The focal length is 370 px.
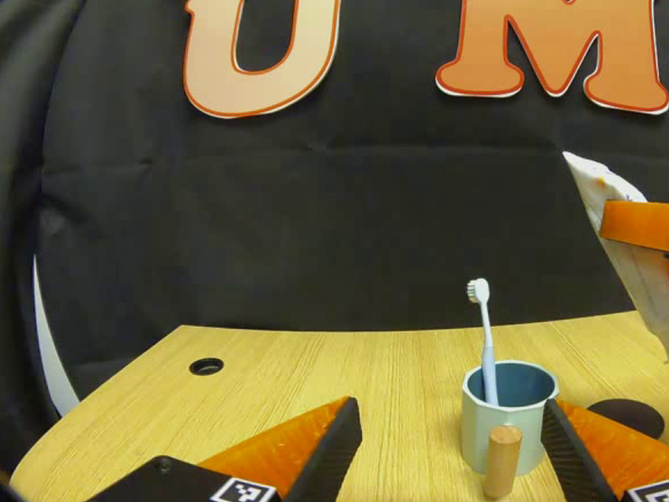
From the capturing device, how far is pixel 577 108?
41.0cm

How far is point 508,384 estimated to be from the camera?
1.013 ft

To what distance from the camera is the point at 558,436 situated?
0.332ft

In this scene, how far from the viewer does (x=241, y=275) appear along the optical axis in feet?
2.081

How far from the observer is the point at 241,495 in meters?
0.074

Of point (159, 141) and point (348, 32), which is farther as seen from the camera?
point (159, 141)

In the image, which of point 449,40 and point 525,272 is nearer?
point 449,40

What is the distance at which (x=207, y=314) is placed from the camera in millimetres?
682

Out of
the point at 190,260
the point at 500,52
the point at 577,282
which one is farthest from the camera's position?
the point at 190,260

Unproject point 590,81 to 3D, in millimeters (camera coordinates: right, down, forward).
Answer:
(350, -288, 382)

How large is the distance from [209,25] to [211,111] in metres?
0.185

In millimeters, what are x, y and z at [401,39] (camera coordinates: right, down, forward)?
(72, -339, 435)

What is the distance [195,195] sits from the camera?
60.1 cm

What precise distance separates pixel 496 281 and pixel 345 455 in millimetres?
488

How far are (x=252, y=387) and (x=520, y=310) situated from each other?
0.452 metres

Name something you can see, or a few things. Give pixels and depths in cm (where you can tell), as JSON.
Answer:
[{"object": "upright toothbrush", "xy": [482, 330]}, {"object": "cup", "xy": [508, 416], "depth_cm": 23.4}]

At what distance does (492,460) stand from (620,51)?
626mm

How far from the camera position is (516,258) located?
0.518 m
